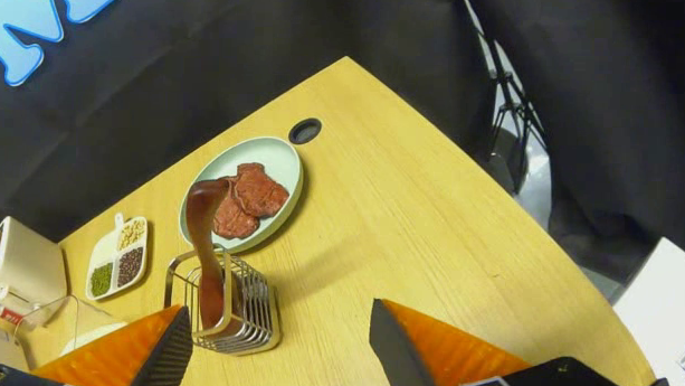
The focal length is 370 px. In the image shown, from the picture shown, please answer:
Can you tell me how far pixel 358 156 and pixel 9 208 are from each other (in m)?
0.84

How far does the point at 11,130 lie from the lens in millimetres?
507

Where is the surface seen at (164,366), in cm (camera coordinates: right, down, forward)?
(-5.7, 7.1, 10.1)

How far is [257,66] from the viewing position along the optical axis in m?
0.64

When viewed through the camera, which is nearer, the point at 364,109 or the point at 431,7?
the point at 364,109

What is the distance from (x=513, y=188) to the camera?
0.94 meters

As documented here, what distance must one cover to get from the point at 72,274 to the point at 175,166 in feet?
1.10

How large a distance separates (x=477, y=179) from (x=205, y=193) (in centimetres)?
25.8

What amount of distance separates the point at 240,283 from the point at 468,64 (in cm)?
65.6

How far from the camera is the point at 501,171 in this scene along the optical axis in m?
0.92

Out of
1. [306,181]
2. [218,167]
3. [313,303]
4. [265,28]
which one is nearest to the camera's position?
[313,303]

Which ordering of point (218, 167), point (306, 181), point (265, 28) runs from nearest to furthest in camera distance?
point (306, 181) → point (218, 167) → point (265, 28)

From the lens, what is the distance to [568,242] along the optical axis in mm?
730

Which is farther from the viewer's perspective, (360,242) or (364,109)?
(364,109)

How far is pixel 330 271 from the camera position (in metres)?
0.35

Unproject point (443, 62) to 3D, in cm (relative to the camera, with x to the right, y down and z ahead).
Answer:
(21.6, -29.2, 67.0)

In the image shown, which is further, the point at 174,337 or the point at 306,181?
the point at 306,181

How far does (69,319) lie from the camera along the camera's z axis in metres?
0.46

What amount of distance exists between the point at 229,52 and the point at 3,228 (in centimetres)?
61.6

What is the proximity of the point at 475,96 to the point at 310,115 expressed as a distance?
42.3cm

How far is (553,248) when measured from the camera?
268 mm

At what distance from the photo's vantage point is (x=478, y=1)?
51.3cm

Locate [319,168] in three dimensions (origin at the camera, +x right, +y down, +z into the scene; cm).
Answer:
(-2.9, -3.5, 45.4)
